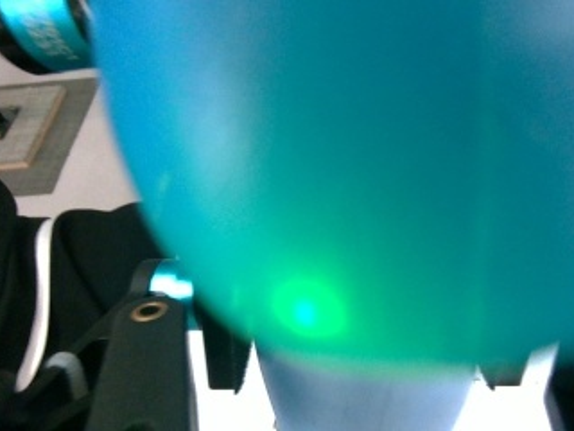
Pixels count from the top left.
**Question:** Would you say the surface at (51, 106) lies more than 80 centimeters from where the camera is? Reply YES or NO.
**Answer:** YES

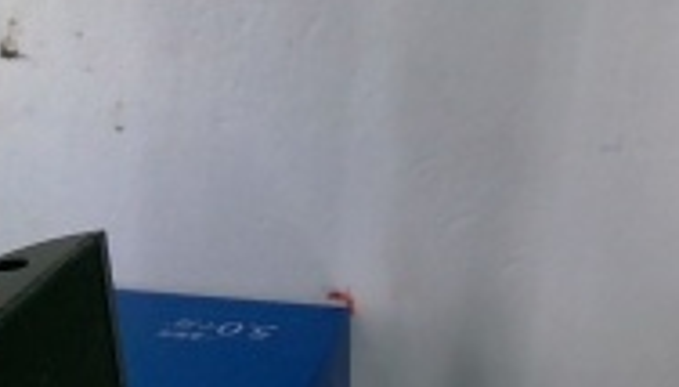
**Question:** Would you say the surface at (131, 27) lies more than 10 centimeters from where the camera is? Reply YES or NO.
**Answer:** YES

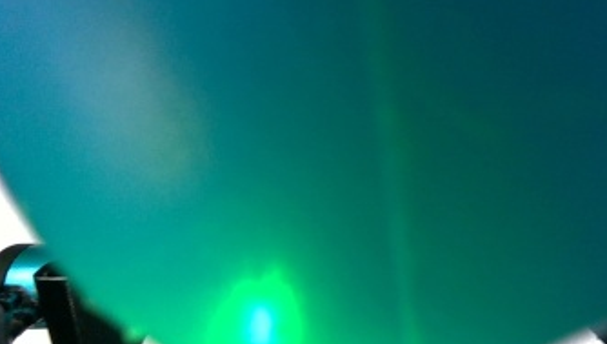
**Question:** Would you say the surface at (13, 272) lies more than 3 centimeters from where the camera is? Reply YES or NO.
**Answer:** YES

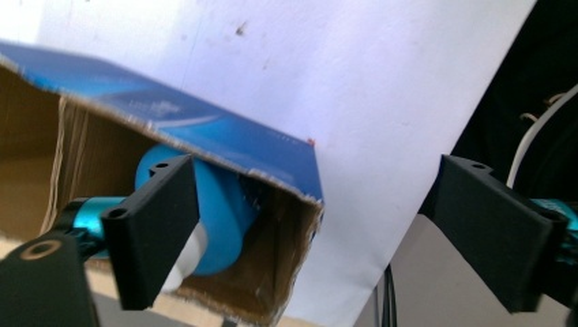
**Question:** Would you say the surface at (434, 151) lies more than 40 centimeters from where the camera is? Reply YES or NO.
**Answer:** NO

